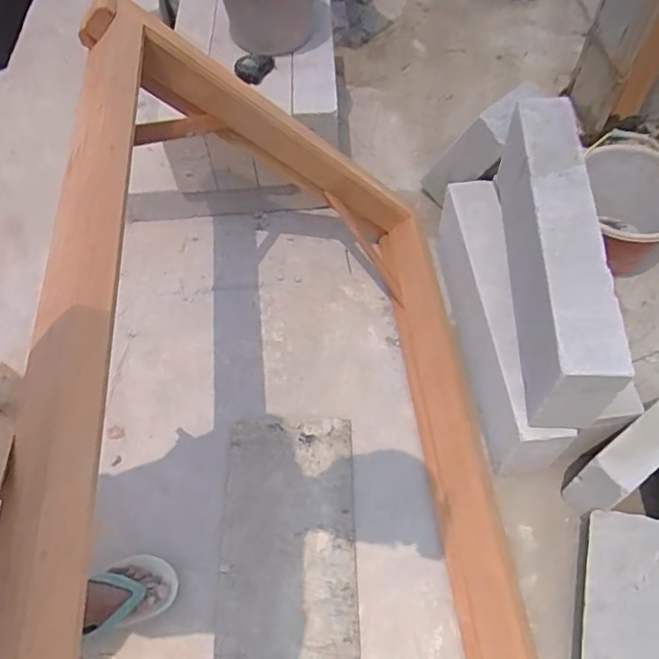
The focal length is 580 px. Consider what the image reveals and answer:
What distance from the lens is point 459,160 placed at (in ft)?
4.24

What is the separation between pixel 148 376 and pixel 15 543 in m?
0.78

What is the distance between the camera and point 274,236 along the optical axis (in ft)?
4.80

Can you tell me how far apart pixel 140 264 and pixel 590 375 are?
3.464 ft

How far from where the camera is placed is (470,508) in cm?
103.2

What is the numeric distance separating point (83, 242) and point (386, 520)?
715 mm

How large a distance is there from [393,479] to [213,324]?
1.763ft

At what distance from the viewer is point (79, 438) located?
53.5 centimetres

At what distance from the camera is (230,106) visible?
1060 mm

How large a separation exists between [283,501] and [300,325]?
1.318 feet

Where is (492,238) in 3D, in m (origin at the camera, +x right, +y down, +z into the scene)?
(0.340, -0.189, 1.212)

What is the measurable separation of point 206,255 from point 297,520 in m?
0.69

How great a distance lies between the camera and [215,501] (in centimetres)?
111.1

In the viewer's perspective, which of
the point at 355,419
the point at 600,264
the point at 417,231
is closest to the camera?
the point at 600,264

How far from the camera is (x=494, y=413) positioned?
1.35 metres

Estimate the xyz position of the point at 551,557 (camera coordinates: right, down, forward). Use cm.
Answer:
(38.6, 39.8, 101.4)

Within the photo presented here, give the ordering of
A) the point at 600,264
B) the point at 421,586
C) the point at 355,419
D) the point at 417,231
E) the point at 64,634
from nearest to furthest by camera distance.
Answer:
the point at 64,634 → the point at 600,264 → the point at 421,586 → the point at 355,419 → the point at 417,231

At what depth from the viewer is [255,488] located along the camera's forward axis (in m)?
1.12

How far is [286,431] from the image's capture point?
1171mm

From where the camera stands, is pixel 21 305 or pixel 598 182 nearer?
pixel 598 182

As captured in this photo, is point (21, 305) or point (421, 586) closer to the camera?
point (421, 586)

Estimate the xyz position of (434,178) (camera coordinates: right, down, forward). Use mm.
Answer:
(254, -366, 1410)

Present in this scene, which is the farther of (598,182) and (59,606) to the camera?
(598,182)
